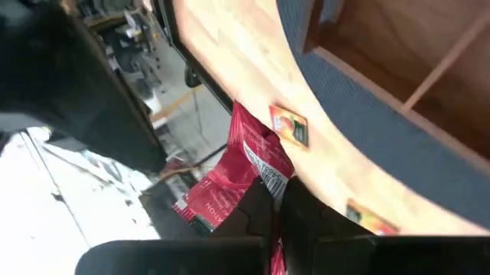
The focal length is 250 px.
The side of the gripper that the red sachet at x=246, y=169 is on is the left.
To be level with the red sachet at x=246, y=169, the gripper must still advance 15 mm.
